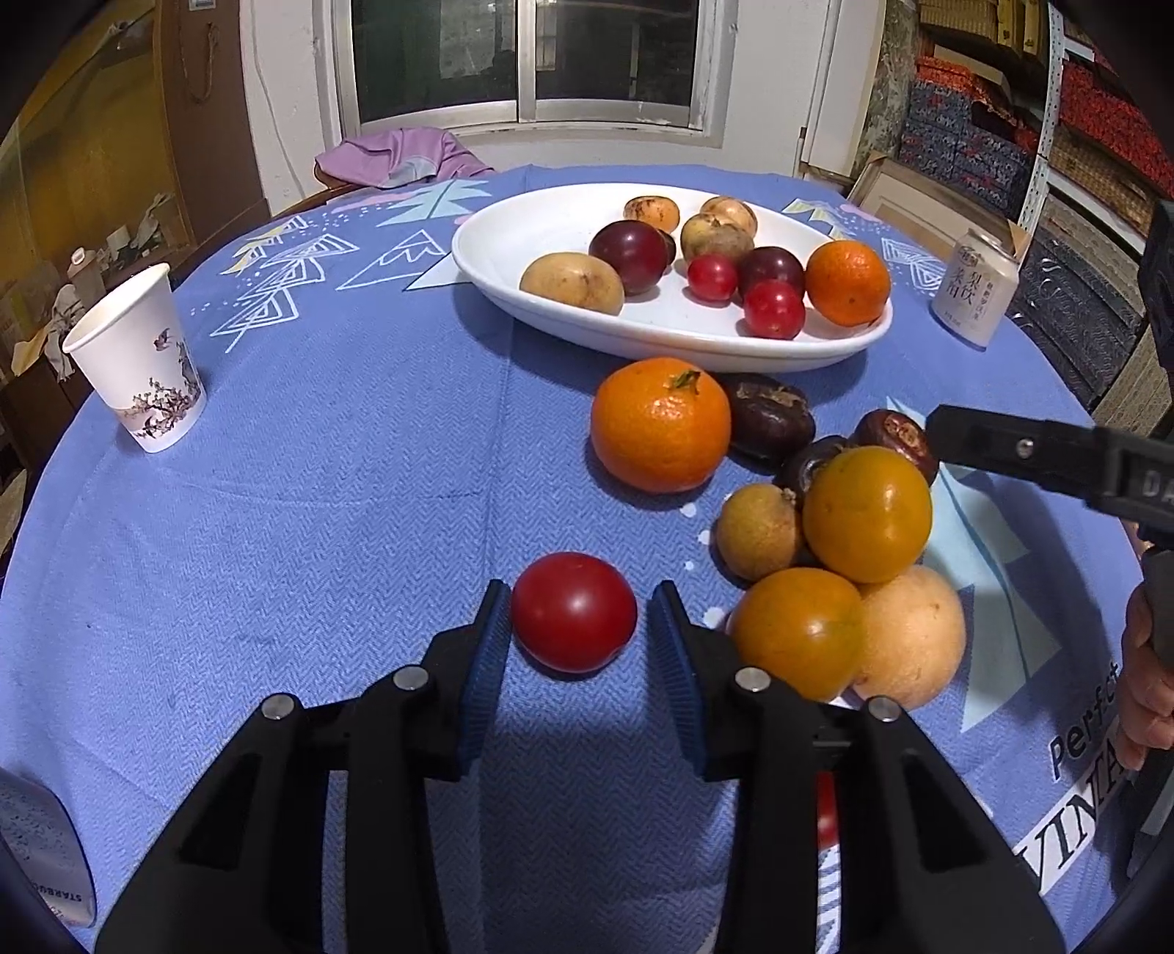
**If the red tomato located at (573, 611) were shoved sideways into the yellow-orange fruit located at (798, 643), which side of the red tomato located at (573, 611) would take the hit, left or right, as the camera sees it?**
right

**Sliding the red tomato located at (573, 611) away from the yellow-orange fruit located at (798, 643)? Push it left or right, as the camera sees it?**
left

